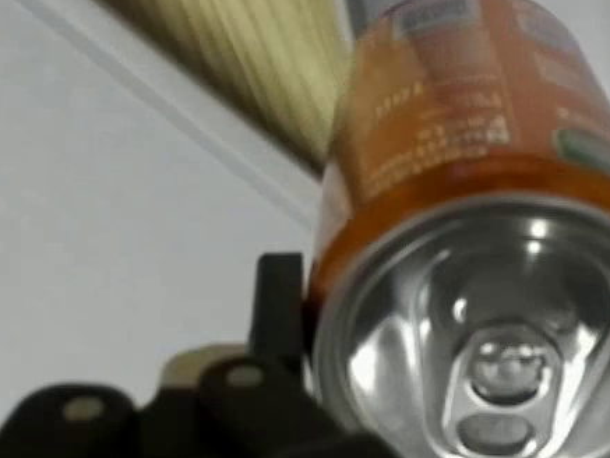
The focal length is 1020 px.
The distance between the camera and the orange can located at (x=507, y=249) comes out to 13.6 cm.
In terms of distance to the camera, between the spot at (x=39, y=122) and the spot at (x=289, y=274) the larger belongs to the spot at (x=39, y=122).
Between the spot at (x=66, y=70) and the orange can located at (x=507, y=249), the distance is 18.7 cm.
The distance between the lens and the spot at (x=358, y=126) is 16.9 cm.
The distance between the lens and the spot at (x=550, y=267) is 13.6 cm.
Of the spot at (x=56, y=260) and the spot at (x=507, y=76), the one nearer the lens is the spot at (x=507, y=76).
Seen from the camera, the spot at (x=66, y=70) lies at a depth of 28.9 cm.
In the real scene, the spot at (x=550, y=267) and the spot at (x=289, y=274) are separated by 3.9 cm, point to point.
